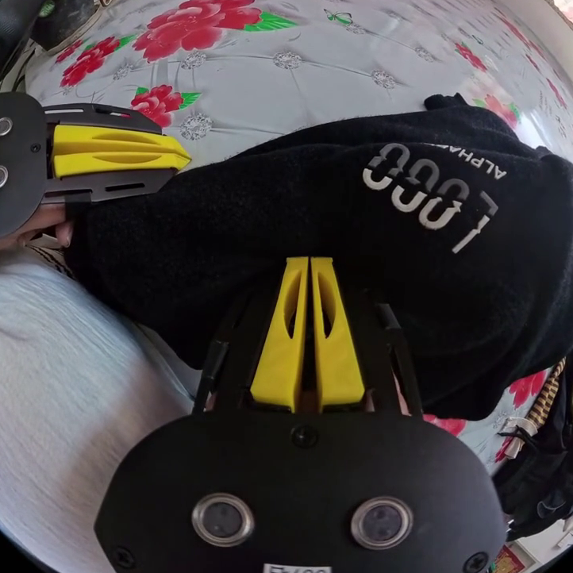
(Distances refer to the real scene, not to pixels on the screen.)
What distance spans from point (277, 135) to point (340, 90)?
98mm

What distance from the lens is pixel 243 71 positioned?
0.175 m

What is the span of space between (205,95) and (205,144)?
2.68 inches

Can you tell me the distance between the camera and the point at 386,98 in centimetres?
18.3

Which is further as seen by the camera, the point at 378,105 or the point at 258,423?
the point at 378,105

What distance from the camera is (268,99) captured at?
18.0 centimetres

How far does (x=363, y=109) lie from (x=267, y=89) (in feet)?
0.351

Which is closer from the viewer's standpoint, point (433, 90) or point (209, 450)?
point (209, 450)

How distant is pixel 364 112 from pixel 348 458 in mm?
275

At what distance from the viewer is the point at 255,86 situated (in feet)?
0.584

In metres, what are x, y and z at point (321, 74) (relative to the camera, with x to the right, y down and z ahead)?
(0.038, -0.239, 0.179)

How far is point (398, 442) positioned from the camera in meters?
0.043

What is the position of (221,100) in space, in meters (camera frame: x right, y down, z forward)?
(-0.072, -0.193, 0.178)

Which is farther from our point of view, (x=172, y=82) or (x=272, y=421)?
(x=172, y=82)

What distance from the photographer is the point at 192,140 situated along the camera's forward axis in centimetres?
18.1

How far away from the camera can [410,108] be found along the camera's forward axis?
7.27 inches

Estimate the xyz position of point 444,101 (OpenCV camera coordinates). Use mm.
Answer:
(188, -217, 165)

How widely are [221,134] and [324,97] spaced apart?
0.118 meters

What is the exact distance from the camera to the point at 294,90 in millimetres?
180

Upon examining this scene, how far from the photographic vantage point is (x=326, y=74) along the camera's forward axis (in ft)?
0.587

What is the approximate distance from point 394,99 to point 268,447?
1.042 ft
